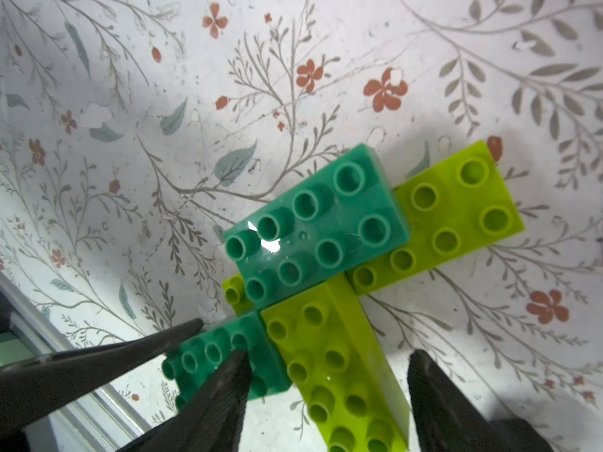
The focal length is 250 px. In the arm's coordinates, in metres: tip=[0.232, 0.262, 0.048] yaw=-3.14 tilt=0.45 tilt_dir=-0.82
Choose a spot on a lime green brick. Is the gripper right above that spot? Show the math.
Lime green brick: pixel (321, 333)
Spot straight below the gripper: (331, 365)
Gap right in the image ≈ -0.002 m
Gap up in the image ≈ 0.015 m
Image right, in the arm's axes = (cos(yaw), sin(yaw)) = (cos(-3.14), sin(-3.14)) = (-1.000, -0.002)
Image up, in the arm's axes = (-sin(yaw), cos(yaw)) = (0.002, -1.000)
Move = gap right * image right + gap up * image up = -0.002 * (-1.000, -0.002) + 0.015 * (0.002, -1.000) = (0.002, -0.015) m
Goal = tip + move = (0.232, 0.262) + (0.002, -0.015) = (0.234, 0.247) m
Distance to move = sqrt(0.002^2 + (-0.015)^2) = 0.015 m
Lined up (within 0.02 m)? 0.015 < 0.02, so yes
